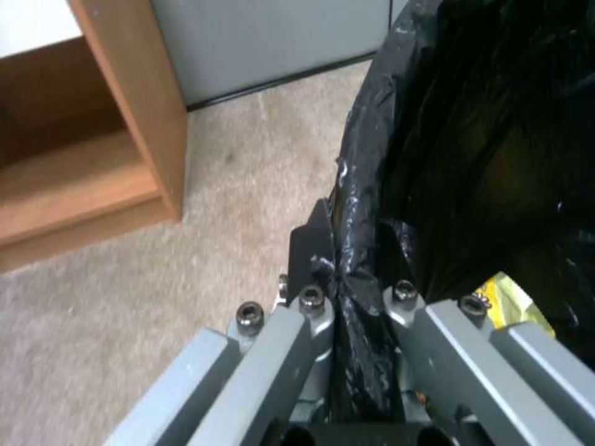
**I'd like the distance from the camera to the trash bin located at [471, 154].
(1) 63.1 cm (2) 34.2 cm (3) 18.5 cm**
3

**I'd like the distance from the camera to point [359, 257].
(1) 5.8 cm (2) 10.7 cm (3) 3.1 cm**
2

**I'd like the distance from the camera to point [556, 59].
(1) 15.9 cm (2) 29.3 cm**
1

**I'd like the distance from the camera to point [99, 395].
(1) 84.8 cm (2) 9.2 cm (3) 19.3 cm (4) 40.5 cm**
4

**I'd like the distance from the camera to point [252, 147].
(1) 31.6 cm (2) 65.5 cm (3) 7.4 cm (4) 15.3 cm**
2

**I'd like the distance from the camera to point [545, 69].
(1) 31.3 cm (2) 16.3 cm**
2

